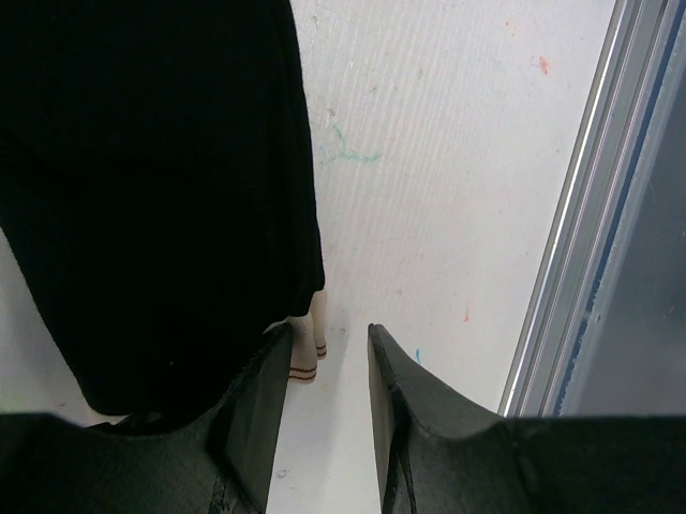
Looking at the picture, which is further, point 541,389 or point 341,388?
point 541,389

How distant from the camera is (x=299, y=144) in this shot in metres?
0.141

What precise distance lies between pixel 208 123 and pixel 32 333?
0.075 metres

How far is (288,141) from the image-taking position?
137mm

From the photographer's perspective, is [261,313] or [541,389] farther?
[541,389]

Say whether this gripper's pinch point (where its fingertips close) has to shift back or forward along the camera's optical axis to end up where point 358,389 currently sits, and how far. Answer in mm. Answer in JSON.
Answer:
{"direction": "forward", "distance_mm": 39}

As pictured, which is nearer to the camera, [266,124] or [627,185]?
[266,124]

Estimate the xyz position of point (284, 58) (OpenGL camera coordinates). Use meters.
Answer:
(-0.021, 0.064, -0.132)

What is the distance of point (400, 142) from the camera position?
168 millimetres

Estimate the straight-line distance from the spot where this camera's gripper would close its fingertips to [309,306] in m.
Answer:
0.015

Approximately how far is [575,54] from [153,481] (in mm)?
260

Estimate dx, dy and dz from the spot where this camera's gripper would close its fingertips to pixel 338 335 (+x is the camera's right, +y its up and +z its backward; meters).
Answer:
(0.003, -0.007, -0.025)

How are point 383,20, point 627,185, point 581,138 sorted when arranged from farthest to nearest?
point 627,185, point 581,138, point 383,20

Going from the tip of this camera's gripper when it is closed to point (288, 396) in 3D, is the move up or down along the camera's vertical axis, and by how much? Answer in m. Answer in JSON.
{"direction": "down", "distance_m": 0.030}

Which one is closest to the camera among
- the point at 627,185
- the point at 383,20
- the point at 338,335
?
the point at 383,20

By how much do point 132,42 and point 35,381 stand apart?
9.5 cm

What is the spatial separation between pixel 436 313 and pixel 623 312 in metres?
0.202

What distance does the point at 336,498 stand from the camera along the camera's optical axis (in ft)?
0.639

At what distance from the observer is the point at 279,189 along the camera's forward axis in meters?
0.137

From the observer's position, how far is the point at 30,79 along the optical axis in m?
0.099

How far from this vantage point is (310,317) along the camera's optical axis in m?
0.161

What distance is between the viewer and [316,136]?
146 millimetres

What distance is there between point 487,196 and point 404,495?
16.8 cm

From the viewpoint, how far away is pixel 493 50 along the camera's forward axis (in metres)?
0.185

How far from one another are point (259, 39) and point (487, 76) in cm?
10.9

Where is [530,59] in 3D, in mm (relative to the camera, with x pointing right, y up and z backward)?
(87, 97, -200)

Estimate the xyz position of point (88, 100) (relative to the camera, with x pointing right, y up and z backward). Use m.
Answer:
(-0.067, 0.041, -0.105)
